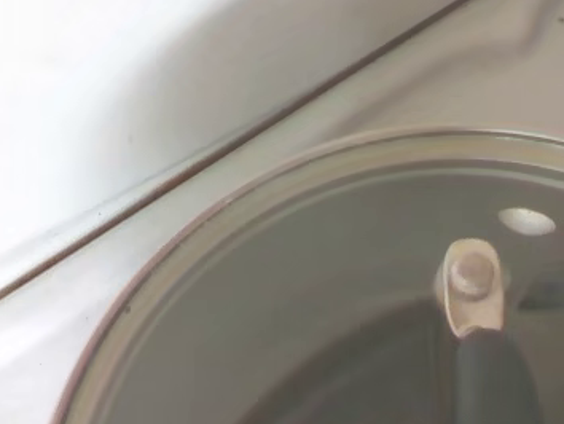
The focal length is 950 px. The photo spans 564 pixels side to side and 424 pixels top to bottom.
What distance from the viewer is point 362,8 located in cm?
30.6

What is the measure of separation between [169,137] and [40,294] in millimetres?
69

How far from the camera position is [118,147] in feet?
0.959

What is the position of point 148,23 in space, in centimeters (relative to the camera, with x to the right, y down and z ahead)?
(-3.6, -5.2, 25.9)

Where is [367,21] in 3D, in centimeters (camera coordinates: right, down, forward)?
(2.8, -6.3, 31.2)

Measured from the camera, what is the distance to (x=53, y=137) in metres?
0.273

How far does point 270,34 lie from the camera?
291 millimetres

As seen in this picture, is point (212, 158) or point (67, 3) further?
point (212, 158)

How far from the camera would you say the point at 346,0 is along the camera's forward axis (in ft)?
0.980

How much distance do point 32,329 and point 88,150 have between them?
68 millimetres

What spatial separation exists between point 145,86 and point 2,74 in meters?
0.045

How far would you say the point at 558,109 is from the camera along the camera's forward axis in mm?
320

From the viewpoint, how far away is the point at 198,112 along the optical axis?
0.986 feet

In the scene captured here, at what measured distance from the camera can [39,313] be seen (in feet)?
1.036

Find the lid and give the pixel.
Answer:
(354, 332)

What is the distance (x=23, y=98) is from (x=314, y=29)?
0.314 feet
